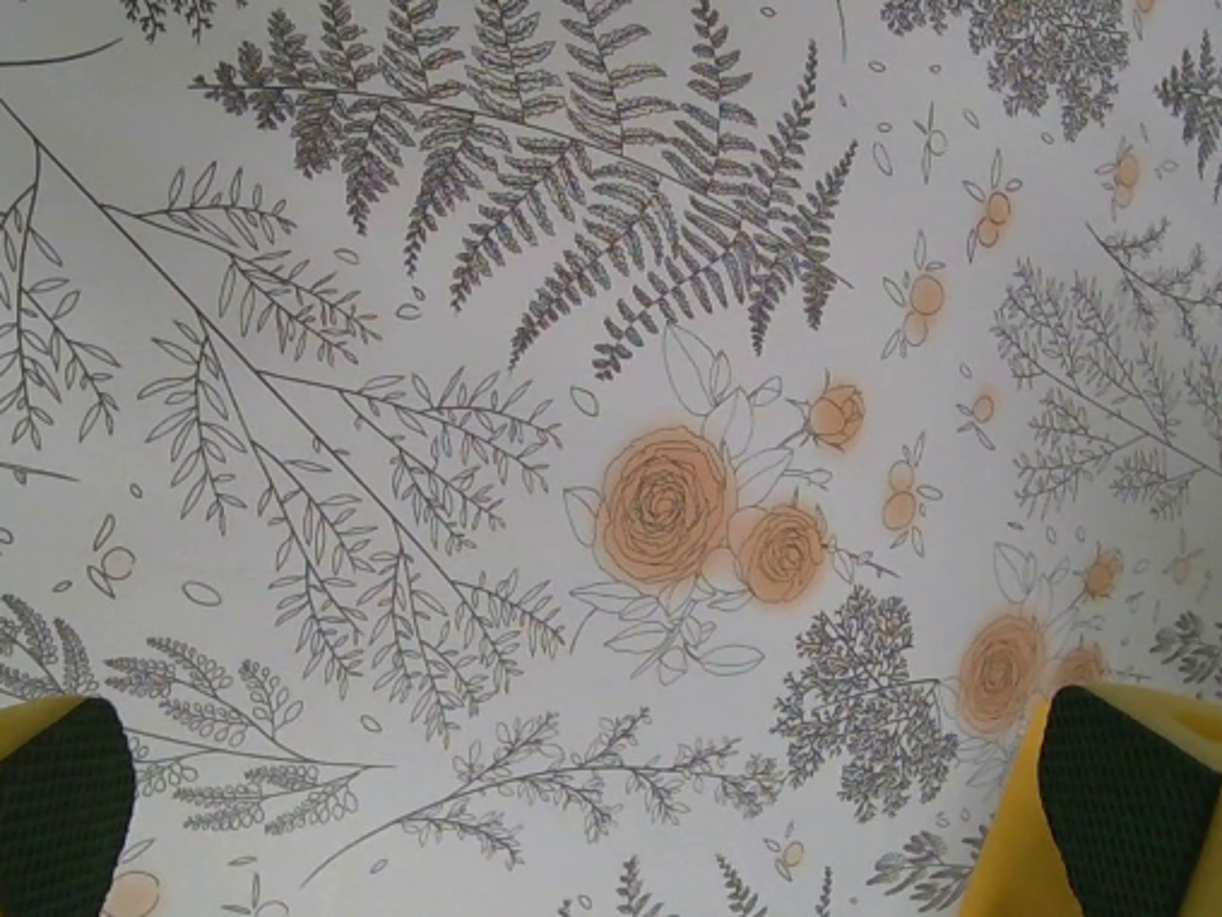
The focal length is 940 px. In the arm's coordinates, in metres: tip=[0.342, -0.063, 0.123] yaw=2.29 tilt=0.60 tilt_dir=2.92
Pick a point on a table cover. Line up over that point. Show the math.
Table cover: pixel (508, 172)
Spot straight below the gripper: (315, 509)
Gap right in the picture ≈ 0.044 m
Gap up in the picture ≈ 0.068 m
Picture right, in the arm's axes = (cos(yaw), sin(yaw)) = (cos(2.29), sin(2.29)) = (-0.659, 0.752)
Picture up, in the arm's axes = (-sin(yaw), cos(yaw)) = (-0.752, -0.659)
Move = gap right * picture right + gap up * picture up = 0.044 * (-0.659, 0.752) + 0.068 * (-0.752, -0.659) = (-0.080, -0.012) m
Goal = tip + move = (0.342, -0.063) + (-0.080, -0.012) = (0.262, -0.075) m
Length of the move = sqrt((-0.080)^2 + (-0.012)^2) = 0.081 m
Lined up already (within 0.02 m)? 0.081 >= 0.02, so no
